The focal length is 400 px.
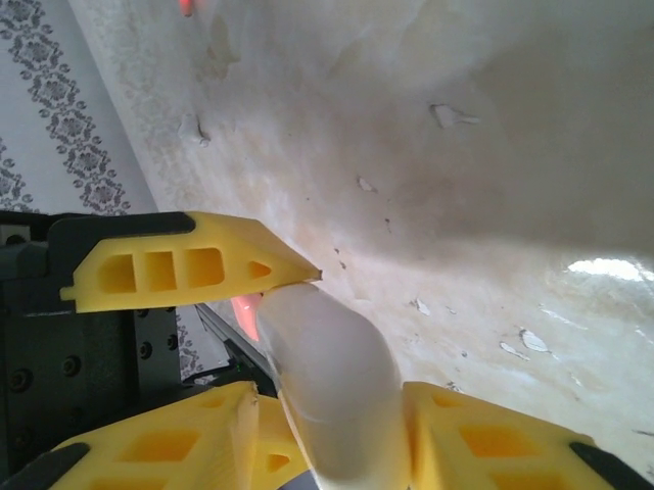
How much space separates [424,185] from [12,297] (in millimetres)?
125

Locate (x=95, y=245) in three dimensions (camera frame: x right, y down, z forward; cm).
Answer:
(-6.1, -0.1, 10.6)

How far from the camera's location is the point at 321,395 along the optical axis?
0.240 ft

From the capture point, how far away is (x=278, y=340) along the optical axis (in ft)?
0.29

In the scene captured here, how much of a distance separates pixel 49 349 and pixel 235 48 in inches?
6.46

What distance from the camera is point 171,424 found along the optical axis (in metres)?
0.07

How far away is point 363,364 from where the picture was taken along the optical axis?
0.08 meters

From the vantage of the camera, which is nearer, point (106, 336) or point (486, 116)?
point (486, 116)

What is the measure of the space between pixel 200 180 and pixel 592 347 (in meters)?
0.34

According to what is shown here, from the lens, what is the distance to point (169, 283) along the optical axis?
4.29 inches

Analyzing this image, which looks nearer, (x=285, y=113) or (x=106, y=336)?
(x=106, y=336)

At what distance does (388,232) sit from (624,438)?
0.316 feet

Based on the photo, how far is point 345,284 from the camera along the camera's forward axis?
8.30 inches

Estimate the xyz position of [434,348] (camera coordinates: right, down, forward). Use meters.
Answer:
(0.045, 0.041, 0.166)

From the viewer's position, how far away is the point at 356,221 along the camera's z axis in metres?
0.18

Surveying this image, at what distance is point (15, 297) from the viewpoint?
10.7 centimetres
